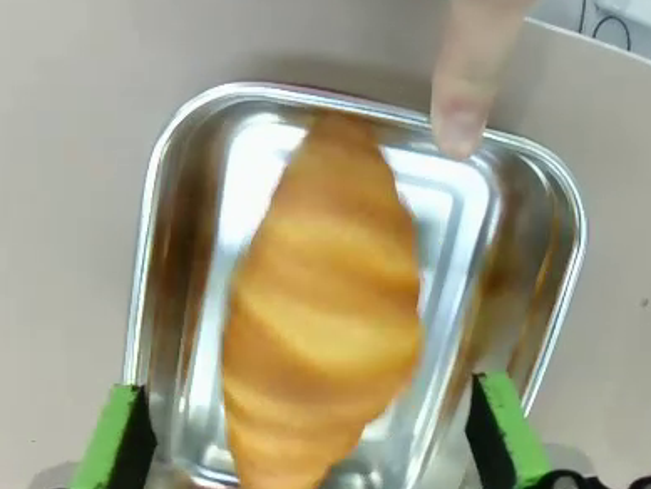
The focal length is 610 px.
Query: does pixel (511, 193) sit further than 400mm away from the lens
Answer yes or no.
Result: no
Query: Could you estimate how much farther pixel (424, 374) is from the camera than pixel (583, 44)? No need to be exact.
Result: about 37mm
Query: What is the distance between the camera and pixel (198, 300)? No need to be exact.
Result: about 227mm
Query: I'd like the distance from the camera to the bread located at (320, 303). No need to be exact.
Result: about 180mm
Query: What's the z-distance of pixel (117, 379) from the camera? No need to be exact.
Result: about 240mm
